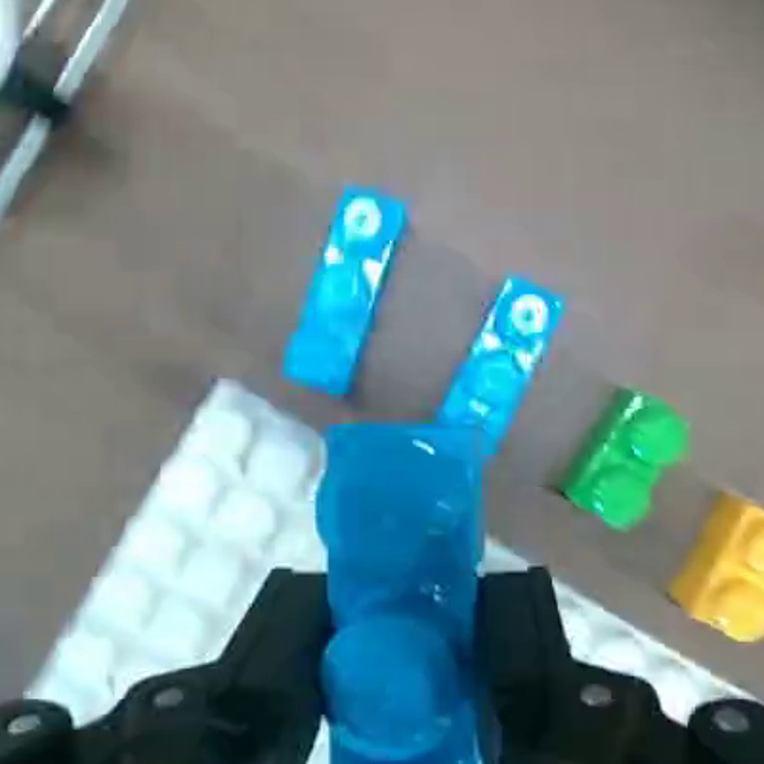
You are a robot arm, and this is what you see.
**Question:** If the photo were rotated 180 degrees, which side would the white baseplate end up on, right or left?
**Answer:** Right.

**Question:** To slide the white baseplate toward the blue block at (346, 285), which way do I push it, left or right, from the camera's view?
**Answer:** Right.

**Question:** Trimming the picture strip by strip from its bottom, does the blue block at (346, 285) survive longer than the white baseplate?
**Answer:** Yes.

